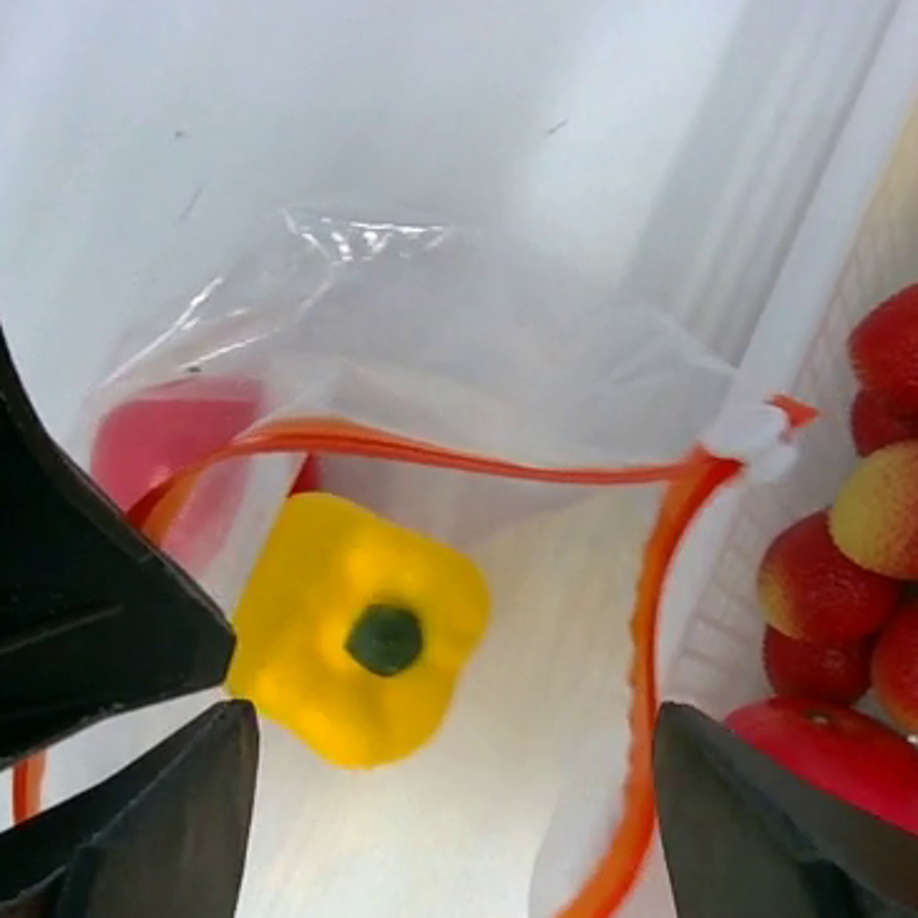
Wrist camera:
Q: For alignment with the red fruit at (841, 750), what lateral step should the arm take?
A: Maybe 4.2 in right.
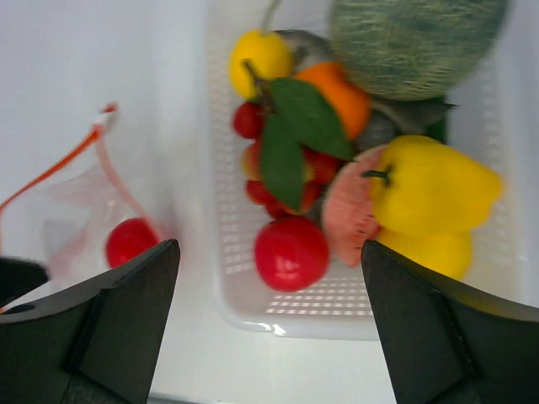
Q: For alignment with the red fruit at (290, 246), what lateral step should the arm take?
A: Maybe 0.8 in right.
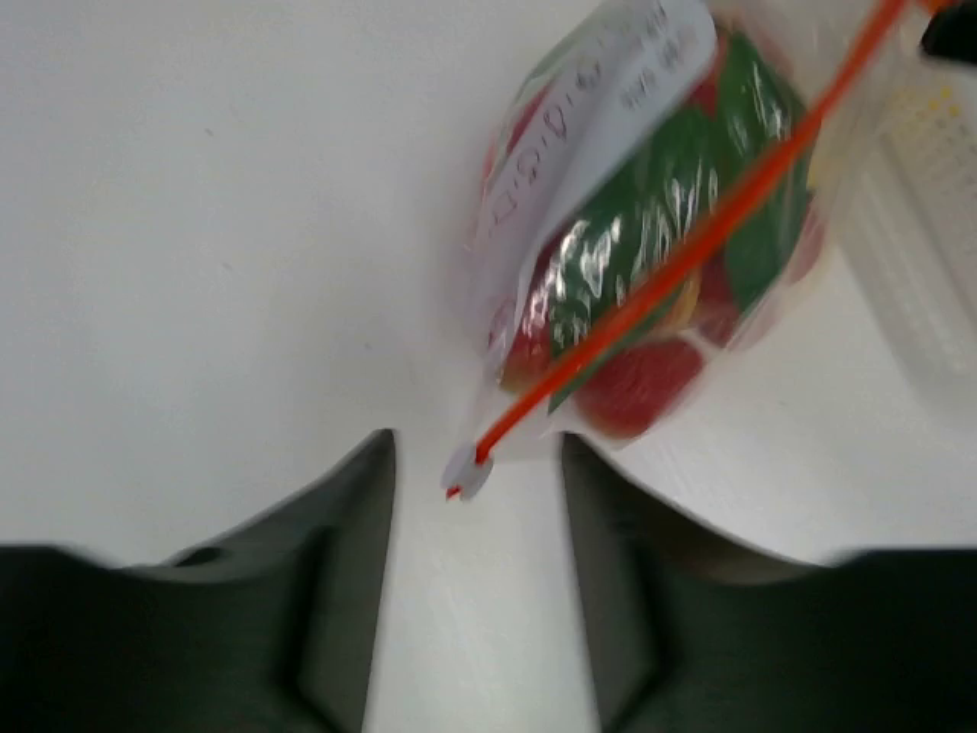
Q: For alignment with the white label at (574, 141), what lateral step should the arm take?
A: Maybe 1.3 in right.
